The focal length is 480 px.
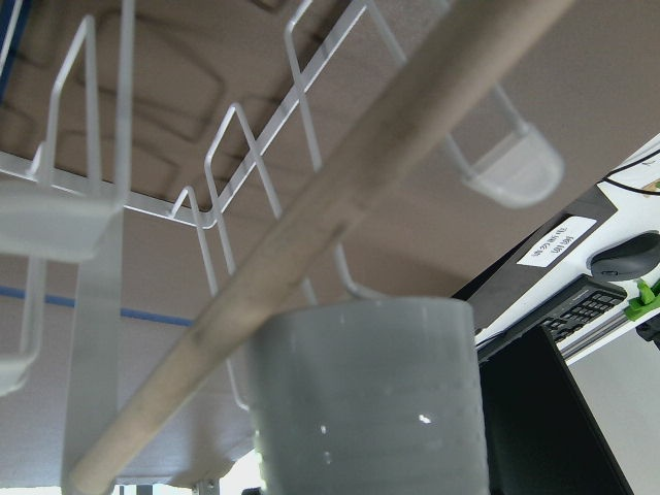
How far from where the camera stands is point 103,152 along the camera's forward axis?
0.266 meters

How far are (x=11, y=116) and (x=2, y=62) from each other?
3.3 centimetres

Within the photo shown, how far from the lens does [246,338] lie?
0.120 m

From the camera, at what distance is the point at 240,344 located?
12.1cm

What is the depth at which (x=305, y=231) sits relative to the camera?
9.5 cm

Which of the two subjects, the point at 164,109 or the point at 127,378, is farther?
the point at 127,378

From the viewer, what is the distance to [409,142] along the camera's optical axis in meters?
0.082

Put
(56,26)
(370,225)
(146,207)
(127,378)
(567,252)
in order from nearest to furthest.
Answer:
(56,26) < (146,207) < (370,225) < (127,378) < (567,252)

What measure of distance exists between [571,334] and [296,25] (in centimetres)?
81.8

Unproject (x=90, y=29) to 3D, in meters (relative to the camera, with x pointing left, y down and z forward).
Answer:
(0.109, -0.098, 0.216)

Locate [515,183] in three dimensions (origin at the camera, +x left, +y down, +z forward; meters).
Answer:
(-0.048, -0.016, 0.125)

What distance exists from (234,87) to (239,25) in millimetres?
33

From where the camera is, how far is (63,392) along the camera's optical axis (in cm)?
44.9

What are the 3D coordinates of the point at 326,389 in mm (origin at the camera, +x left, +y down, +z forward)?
(1, 33, 110)

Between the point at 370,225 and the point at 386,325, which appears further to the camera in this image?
the point at 370,225

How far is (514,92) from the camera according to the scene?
0.304 m

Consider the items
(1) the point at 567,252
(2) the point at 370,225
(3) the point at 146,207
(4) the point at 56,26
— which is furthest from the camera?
(1) the point at 567,252

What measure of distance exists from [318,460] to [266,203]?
0.765ft

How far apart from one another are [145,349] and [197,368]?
335 mm

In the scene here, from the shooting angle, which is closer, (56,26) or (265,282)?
(265,282)

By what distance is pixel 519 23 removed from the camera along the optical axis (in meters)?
0.070

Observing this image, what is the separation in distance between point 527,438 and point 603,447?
0.270 feet

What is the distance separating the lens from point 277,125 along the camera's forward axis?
0.874ft
